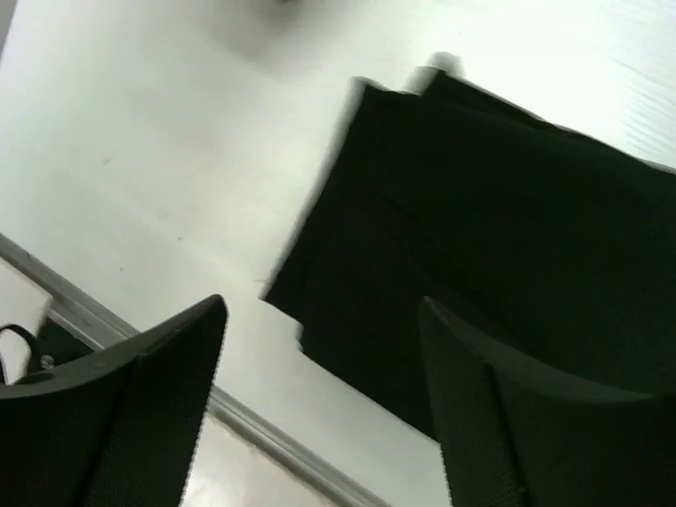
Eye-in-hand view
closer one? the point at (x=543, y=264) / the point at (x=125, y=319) That's the point at (x=543, y=264).
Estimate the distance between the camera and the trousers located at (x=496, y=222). Somewhere near 11.4 inches.
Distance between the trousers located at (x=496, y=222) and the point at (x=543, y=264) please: It's about 1.7 inches.
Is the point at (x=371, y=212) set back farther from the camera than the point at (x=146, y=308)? No.
